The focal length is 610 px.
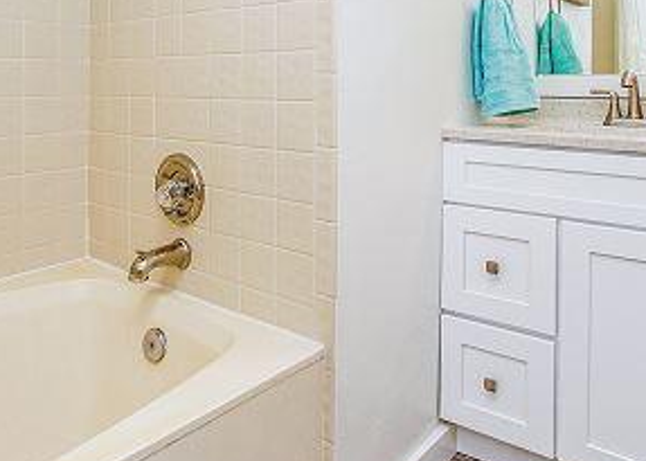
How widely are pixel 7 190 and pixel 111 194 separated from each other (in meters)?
0.29

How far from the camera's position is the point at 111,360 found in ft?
5.31

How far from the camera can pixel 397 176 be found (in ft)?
4.94

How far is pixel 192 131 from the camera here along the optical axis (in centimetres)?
151

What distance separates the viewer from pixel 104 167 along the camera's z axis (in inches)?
69.9

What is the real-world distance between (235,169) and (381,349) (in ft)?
1.79

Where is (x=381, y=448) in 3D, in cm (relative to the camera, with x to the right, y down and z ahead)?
(12, 50, 157)

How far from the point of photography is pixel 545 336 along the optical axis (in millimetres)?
1646

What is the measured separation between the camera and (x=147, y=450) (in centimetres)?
98

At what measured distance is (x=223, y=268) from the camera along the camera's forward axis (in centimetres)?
151

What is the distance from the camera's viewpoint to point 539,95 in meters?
2.02

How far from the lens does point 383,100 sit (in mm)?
1416

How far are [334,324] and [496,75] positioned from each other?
885 mm

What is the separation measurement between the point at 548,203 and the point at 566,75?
636mm

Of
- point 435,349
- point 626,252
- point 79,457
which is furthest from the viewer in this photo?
point 435,349

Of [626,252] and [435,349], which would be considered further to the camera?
[435,349]

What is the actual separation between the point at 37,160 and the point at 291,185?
841 mm

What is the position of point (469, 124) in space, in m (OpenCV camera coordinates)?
(0.42, -0.33, 1.86)

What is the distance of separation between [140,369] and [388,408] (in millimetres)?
614

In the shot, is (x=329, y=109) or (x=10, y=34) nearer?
(x=329, y=109)

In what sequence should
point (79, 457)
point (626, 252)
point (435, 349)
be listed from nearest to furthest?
point (79, 457)
point (626, 252)
point (435, 349)

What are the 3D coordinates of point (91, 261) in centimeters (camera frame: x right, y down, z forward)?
(-73, 9, 186)

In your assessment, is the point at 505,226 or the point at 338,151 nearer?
the point at 338,151
